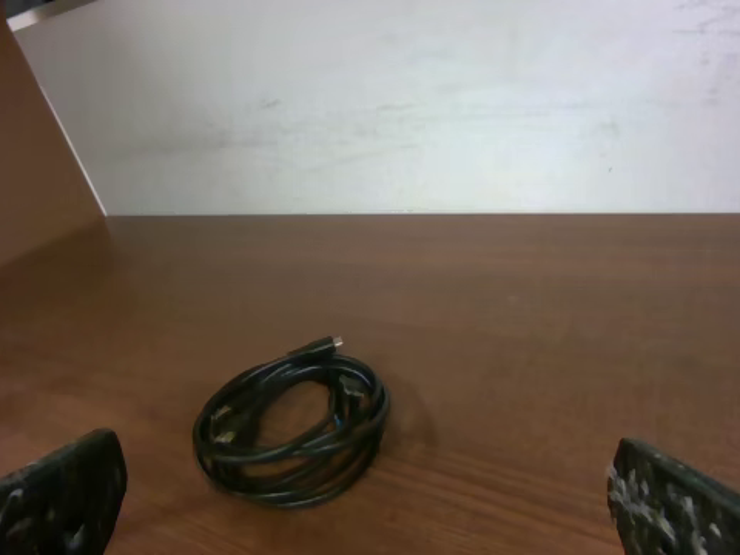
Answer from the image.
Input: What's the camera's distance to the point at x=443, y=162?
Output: 25.4 inches.
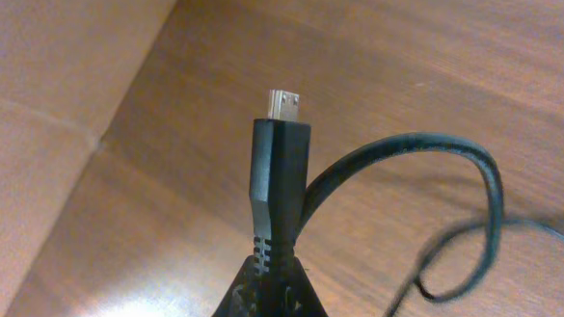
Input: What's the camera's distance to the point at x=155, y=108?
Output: 17.9 inches.
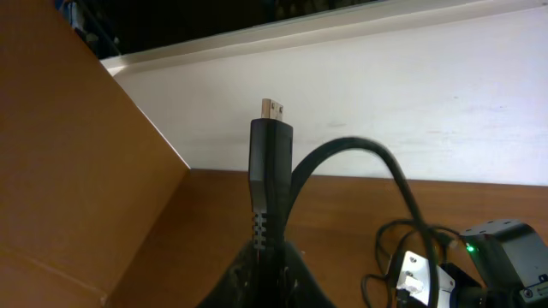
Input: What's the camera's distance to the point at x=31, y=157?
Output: 21.7 inches.
